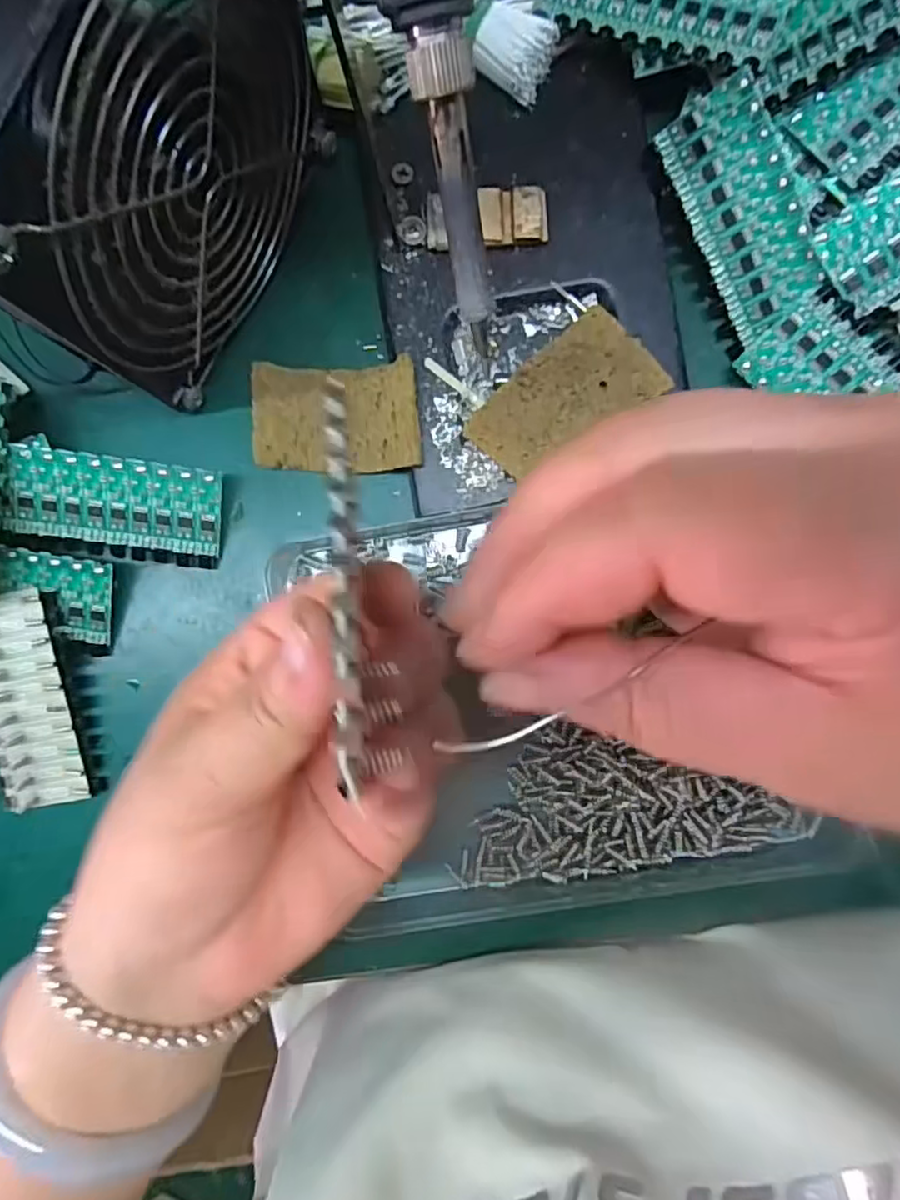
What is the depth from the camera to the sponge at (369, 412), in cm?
23.8
